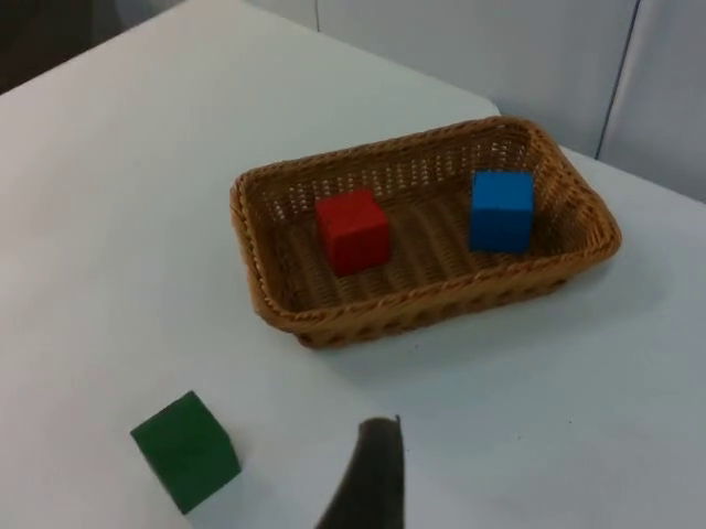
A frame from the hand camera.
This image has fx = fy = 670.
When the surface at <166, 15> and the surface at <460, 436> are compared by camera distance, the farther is the surface at <166, 15>.
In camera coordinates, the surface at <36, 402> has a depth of 526 mm.
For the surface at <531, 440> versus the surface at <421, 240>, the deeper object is the surface at <421, 240>.
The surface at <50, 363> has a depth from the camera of 551 mm.
